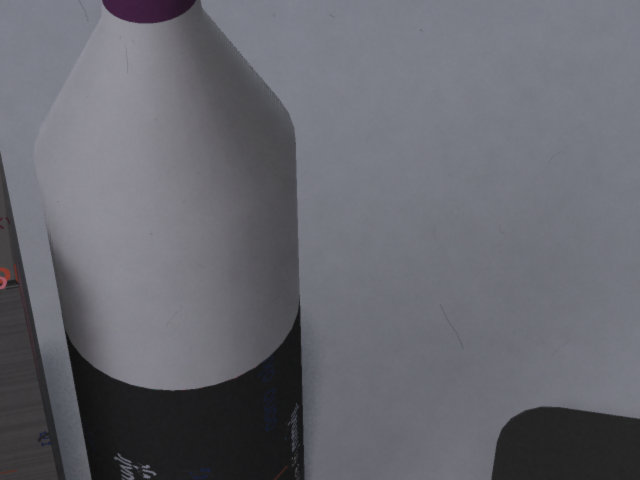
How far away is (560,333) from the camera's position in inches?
31.64

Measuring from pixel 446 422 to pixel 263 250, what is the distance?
0.791ft

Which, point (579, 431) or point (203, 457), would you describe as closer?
point (203, 457)

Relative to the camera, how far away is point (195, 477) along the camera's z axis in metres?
0.619

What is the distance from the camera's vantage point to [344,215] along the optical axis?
0.862 meters

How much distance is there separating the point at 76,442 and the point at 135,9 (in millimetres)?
313

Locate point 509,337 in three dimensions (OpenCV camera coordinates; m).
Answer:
(0.092, 0.047, 0.802)

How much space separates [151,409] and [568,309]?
0.951ft

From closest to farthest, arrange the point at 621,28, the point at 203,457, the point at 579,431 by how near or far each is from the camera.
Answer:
the point at 203,457
the point at 579,431
the point at 621,28

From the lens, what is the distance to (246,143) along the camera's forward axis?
531 millimetres

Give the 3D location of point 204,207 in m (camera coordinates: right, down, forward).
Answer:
(-0.037, -0.010, 0.526)

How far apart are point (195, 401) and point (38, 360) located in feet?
0.219

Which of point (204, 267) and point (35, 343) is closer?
point (204, 267)

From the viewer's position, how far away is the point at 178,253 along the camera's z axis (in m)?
0.533

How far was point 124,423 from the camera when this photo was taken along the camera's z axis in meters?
0.603

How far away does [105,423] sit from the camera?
61.2 centimetres

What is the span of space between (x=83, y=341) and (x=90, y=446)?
7.2 cm

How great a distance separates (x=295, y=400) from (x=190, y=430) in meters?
0.052

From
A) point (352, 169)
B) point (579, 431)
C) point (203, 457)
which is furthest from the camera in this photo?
point (352, 169)

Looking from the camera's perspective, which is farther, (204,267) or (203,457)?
(203,457)

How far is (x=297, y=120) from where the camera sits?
91.4cm

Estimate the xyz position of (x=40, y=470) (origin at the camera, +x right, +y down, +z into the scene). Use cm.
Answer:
(-10.2, 8.4, 60.2)

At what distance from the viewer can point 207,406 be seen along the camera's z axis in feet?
1.939
